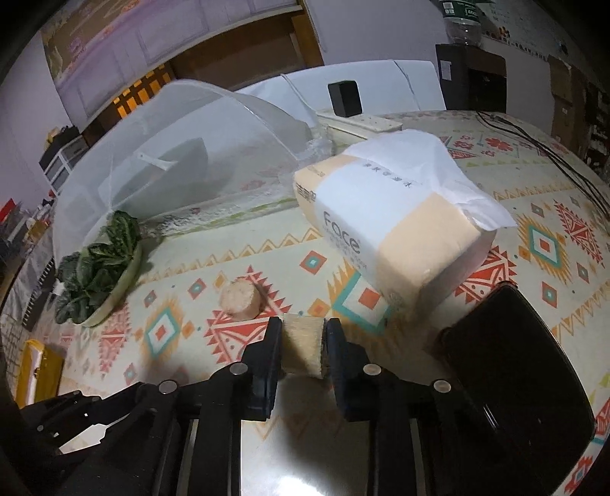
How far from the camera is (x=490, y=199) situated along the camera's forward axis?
0.10m

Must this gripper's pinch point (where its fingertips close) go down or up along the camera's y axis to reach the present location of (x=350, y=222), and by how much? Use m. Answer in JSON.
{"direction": "up", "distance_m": 0.060}

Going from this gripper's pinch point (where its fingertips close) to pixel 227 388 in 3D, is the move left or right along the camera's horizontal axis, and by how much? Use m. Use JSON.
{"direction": "left", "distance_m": 0.026}

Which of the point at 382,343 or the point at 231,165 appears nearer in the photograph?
the point at 382,343

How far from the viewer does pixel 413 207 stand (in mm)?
112

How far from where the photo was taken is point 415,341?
127 millimetres

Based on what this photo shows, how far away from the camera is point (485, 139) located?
0.26 m

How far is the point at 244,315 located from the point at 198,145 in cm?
23.2

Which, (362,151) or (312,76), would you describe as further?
(312,76)

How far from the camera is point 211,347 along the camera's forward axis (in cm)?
16.3

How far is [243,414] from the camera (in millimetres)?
67

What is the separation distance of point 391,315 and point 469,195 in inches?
3.51

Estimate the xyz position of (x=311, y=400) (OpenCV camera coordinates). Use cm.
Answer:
(0.6, 8.0, 12.2)

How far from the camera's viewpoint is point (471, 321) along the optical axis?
110mm

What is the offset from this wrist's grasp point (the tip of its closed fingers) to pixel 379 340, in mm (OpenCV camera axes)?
(48, 11, 5)

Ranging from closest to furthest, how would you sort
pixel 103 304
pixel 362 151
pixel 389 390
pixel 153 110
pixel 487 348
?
1. pixel 389 390
2. pixel 487 348
3. pixel 362 151
4. pixel 103 304
5. pixel 153 110

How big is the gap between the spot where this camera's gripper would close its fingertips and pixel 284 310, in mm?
42

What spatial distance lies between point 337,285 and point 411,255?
7.4 cm

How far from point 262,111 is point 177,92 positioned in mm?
156

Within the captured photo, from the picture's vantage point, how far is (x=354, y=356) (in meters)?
0.09

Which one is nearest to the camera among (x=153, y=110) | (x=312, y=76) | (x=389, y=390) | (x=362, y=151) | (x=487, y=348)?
(x=389, y=390)

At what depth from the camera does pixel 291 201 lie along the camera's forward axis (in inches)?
9.44

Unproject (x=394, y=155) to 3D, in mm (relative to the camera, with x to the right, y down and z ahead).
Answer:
(66, -77, 144)

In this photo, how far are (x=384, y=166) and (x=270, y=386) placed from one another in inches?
5.65

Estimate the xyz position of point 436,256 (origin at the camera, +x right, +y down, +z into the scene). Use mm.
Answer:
(64, -3, 98)

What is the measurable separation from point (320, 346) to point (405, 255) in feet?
0.20

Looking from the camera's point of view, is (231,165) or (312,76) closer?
(231,165)
